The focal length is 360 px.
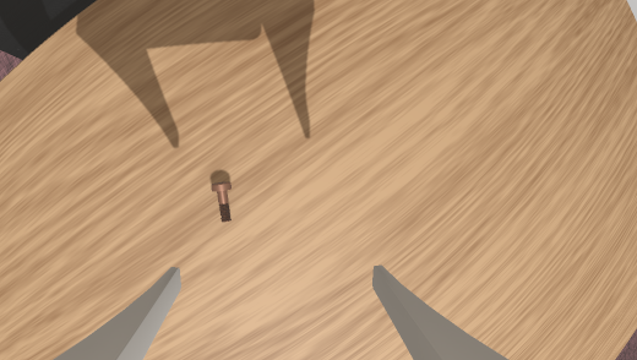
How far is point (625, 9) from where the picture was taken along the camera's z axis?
28.3cm

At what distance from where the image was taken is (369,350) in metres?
0.233

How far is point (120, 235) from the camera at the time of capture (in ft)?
0.630

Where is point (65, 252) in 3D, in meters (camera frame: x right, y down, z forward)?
(-0.155, 0.050, 0.185)

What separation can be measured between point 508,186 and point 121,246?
10.54 inches

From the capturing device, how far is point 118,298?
0.637ft

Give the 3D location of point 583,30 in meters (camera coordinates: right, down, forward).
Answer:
(0.260, -0.133, 0.263)

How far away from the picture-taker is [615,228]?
0.289 metres

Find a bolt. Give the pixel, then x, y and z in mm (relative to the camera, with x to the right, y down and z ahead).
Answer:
(223,198), at (-52, 11, 196)

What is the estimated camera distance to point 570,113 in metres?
0.261

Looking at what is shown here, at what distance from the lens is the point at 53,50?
173mm

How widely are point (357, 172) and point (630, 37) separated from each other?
0.375 metres

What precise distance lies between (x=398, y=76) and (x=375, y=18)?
4.0 centimetres

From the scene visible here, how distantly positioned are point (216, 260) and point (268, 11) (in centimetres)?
15.3

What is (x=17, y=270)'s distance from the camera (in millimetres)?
177
